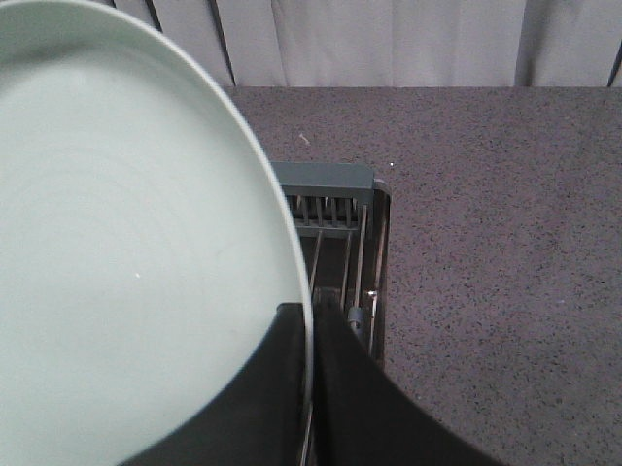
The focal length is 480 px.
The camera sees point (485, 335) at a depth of 0.375 m.
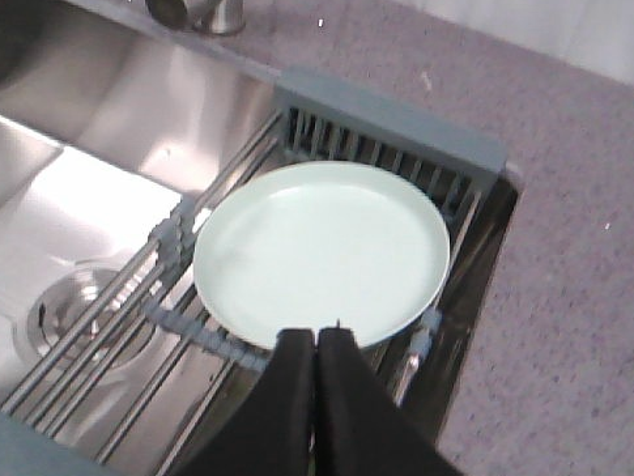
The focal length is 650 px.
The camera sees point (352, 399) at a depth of 0.091 m.
